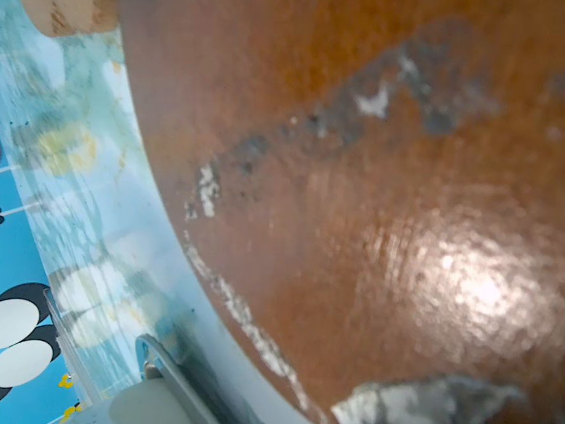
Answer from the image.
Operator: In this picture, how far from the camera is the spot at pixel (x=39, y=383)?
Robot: 0.747 meters
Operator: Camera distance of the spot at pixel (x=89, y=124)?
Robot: 0.194 meters
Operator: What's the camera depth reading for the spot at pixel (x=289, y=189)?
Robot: 0.068 meters
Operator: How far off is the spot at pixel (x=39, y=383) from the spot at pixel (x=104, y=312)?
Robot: 0.524 meters
